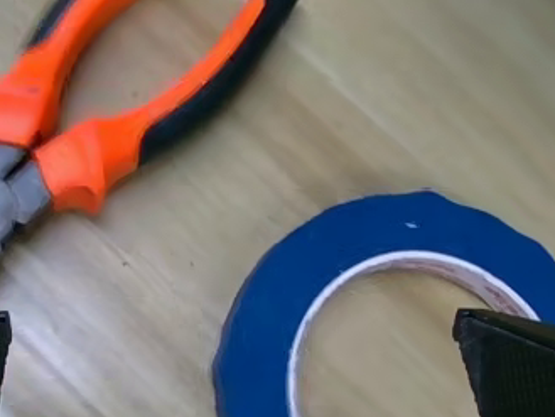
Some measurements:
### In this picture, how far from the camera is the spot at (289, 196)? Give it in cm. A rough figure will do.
20 centimetres

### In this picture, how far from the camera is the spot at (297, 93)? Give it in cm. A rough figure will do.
22 centimetres

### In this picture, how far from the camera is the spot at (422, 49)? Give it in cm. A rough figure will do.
24 centimetres

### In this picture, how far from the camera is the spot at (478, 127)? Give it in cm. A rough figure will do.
23 centimetres

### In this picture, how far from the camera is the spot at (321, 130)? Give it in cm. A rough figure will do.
22 centimetres

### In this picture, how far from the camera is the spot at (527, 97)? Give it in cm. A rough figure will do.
25 centimetres

